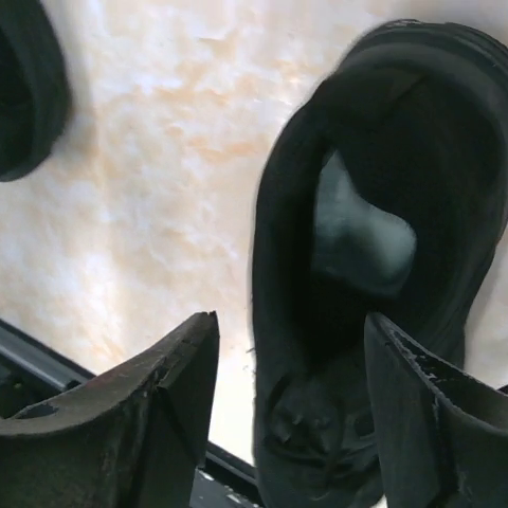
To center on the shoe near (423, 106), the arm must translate right.
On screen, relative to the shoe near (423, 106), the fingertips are lower.
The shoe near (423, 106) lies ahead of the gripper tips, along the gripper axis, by 1.9 inches.
